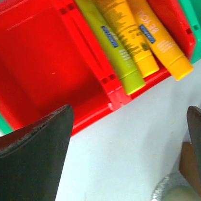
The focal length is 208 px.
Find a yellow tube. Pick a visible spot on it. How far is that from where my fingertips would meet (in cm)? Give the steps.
Where the fingertips would meet: at (129, 112), depth ≈ 14.9 cm
Yellow tube: at (159, 42), depth ≈ 27.9 cm
Ahead = object depth − fingertip depth = 27.9 − 14.9 = 13.0 cm
Right of the fingertips ≈ 3.9 cm
Down from the fingertips ≈ -7.7 cm
Straight-line distance = √(ahead² + right² + down²) = √(13.0² + 3.9² + (-7.7)²) = 15.6 cm
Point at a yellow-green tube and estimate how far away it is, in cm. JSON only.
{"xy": [106, 42], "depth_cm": 26.0}
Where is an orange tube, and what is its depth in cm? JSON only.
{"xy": [123, 23], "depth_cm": 27.5}
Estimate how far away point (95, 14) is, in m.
0.268
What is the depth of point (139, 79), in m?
0.268
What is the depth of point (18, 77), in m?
0.290
